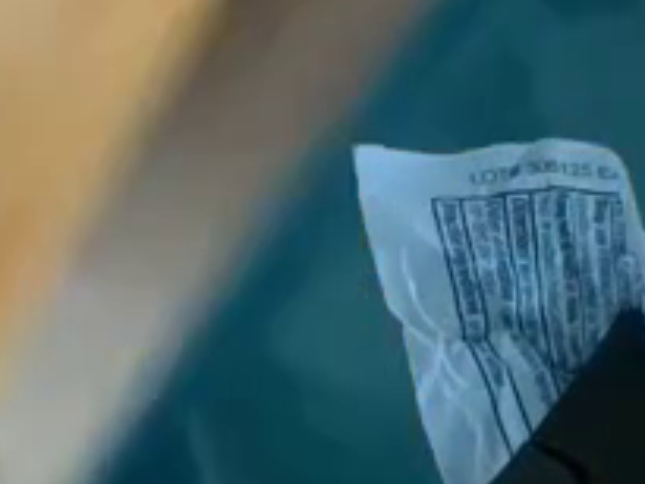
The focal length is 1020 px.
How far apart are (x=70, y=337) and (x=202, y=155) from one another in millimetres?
57

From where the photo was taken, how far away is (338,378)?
23.9 cm

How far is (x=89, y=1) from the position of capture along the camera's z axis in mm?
210

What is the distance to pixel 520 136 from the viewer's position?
20.0 cm

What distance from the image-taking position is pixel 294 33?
21.0cm

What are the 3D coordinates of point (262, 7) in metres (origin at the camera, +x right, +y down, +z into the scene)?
(-0.011, -0.047, 0.209)

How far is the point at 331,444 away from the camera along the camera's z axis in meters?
0.25

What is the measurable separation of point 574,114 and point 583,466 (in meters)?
0.14

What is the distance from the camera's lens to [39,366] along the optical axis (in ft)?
0.84

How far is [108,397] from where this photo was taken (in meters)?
0.26

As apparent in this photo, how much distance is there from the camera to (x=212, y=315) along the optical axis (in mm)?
240

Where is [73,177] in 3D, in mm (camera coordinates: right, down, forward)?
(-49, -14, 227)

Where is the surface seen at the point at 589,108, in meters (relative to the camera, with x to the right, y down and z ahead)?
(0.053, -0.026, 0.195)

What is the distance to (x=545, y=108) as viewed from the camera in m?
0.20

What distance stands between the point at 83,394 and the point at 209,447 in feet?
0.11
